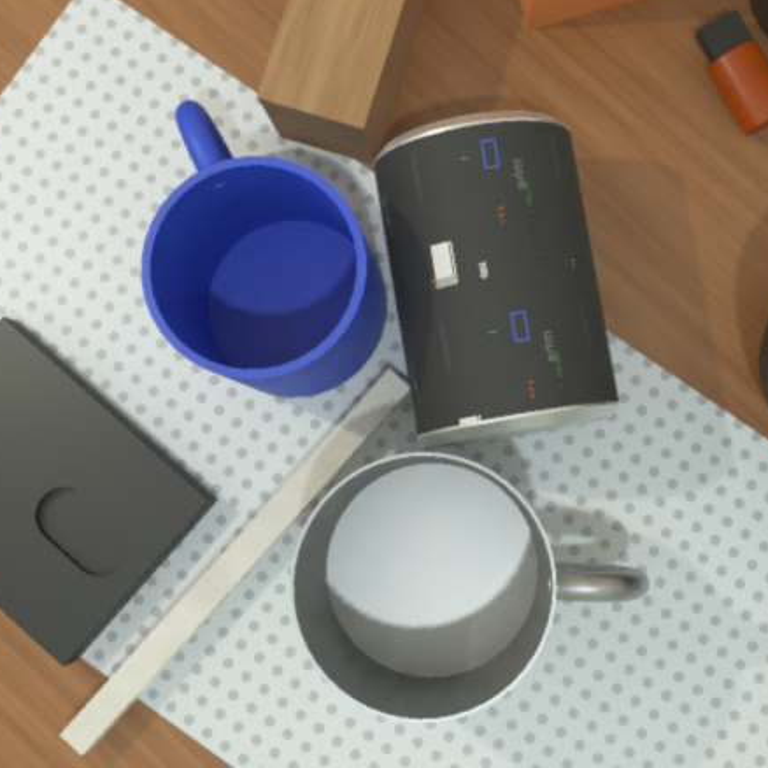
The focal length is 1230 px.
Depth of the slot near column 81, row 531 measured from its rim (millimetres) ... 5 millimeters
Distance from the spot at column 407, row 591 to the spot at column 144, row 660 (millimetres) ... 101 millimeters
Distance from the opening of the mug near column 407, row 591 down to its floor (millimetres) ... 75 millimeters
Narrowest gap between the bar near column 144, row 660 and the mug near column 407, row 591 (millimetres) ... 10 millimeters
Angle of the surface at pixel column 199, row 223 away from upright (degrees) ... 0 deg
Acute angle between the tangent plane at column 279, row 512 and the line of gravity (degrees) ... 89 deg
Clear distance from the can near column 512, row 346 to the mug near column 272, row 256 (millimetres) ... 5 millimeters
